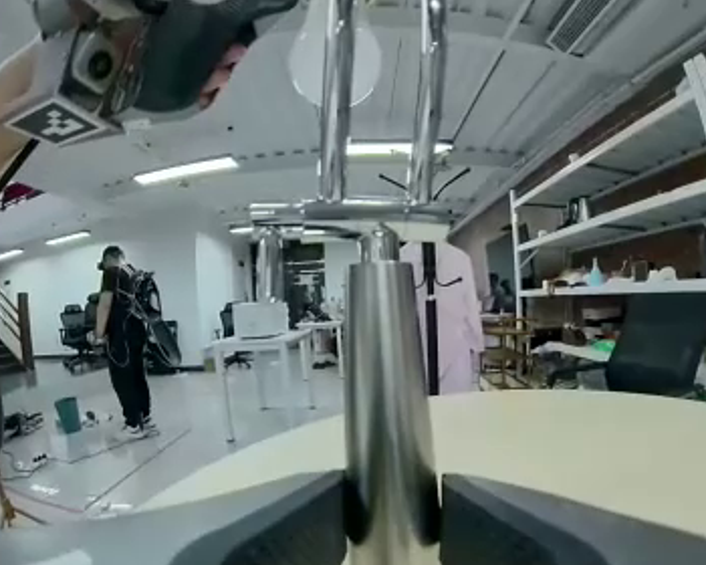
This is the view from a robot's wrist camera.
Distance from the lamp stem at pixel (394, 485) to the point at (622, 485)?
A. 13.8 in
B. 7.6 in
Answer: A.
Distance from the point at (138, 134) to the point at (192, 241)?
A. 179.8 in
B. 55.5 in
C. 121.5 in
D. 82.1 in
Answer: D.
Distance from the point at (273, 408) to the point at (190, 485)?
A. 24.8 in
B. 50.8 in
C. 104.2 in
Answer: C.
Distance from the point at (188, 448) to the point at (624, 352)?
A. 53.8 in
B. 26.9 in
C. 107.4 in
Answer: C.
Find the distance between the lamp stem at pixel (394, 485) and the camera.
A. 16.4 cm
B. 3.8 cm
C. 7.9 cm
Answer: C.
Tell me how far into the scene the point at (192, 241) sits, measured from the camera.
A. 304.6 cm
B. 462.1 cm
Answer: B.
